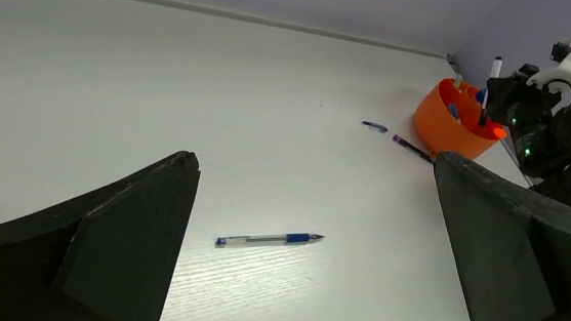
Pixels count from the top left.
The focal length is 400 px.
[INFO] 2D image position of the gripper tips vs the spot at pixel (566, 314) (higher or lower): higher
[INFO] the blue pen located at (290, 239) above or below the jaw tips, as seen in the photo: below
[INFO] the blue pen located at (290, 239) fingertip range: 36.7 cm
